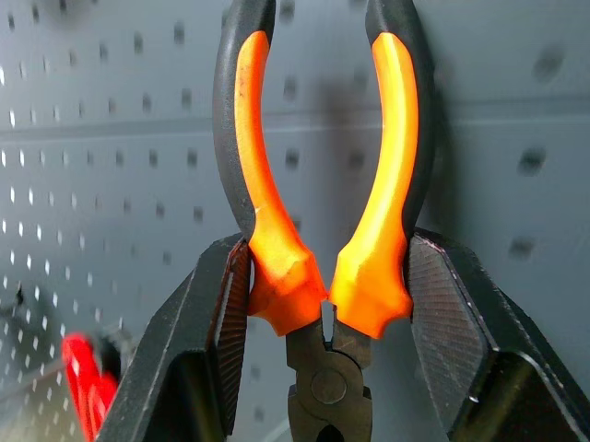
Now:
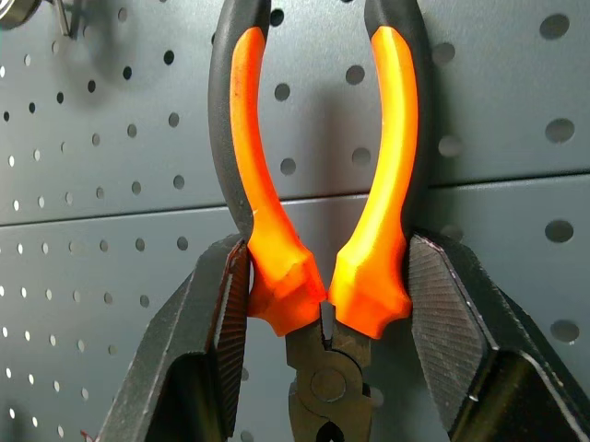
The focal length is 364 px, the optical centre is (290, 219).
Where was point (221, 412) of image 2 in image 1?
on the gripper
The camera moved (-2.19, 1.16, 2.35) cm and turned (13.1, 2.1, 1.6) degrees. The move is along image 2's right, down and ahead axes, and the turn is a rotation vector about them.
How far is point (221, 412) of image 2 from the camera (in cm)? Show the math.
In image 1: it moves with the camera, so can't triangulate
Depth by eye: about 6.7 cm
